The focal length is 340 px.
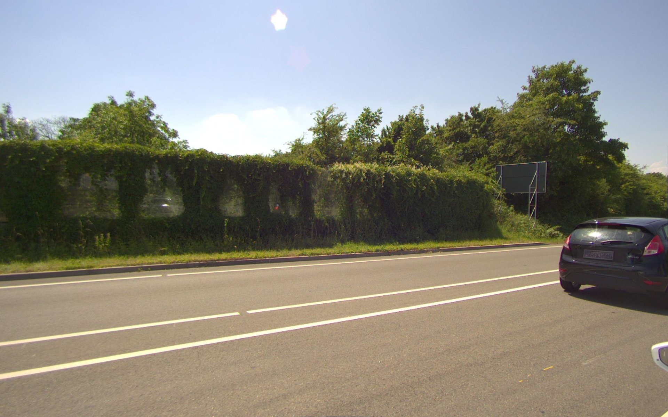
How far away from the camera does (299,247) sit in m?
10.9

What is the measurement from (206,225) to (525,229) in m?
17.6

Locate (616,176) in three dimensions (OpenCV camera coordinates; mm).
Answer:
(30663, -3672, 37501)

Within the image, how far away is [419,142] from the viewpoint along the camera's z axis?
68.0 feet

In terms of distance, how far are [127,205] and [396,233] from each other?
10035 millimetres

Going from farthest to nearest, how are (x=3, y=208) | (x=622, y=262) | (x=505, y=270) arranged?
(x=3, y=208)
(x=505, y=270)
(x=622, y=262)

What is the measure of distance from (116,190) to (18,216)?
2364 mm

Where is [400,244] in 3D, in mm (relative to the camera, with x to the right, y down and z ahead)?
(2270, 1127, 12187)

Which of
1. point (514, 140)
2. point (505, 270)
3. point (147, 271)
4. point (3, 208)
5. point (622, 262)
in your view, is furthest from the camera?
point (514, 140)

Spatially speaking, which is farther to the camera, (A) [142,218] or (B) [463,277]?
(A) [142,218]

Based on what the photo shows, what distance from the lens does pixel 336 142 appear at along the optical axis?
22954 millimetres

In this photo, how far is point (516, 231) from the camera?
773 inches

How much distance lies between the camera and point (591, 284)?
520 centimetres

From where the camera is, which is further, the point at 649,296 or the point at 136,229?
the point at 136,229

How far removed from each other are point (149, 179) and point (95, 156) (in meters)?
1.56

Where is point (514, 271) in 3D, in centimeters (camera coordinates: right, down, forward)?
(433, 143, 836)

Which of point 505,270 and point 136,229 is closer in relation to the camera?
point 505,270

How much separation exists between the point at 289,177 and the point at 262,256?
14.6ft

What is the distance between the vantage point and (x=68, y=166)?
9.92 metres

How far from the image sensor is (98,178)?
1050 cm

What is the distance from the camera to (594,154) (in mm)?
24296

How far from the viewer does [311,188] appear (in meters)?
13.8

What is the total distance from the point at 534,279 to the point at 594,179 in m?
30.6
